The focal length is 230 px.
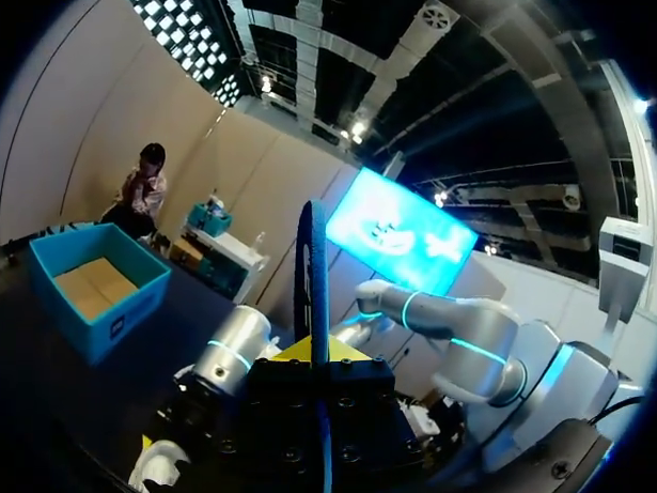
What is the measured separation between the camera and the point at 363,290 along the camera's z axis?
651 mm

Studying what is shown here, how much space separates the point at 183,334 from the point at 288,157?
195.6 centimetres

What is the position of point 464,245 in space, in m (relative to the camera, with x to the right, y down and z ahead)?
(0.957, -0.011, 1.390)

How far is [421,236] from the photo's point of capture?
149.7 cm

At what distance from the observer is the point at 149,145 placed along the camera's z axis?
41.20 inches

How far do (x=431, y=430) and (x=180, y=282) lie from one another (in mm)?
2435

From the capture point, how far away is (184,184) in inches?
82.74

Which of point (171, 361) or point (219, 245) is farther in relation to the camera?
point (219, 245)

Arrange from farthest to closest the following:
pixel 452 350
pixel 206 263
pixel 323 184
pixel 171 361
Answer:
pixel 323 184 > pixel 206 263 > pixel 171 361 > pixel 452 350

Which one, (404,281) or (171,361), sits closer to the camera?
(171,361)

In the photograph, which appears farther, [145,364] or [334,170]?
[334,170]

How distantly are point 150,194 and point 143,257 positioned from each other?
1.05m

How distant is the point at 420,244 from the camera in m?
1.50

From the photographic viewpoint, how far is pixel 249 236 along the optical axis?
211.9 cm

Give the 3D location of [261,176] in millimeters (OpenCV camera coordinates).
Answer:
(-669, -697, 2118)

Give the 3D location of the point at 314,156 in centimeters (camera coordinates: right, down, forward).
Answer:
(-13.3, -88.9, 211.5)

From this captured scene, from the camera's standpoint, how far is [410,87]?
4.16 meters

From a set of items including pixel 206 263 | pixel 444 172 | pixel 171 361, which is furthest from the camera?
pixel 444 172

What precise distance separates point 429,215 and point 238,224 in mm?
1733

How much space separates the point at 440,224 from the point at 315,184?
1.20m

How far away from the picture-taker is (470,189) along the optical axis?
6031 mm

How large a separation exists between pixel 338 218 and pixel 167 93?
6.703ft

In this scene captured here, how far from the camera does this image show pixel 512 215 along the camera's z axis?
17.521ft
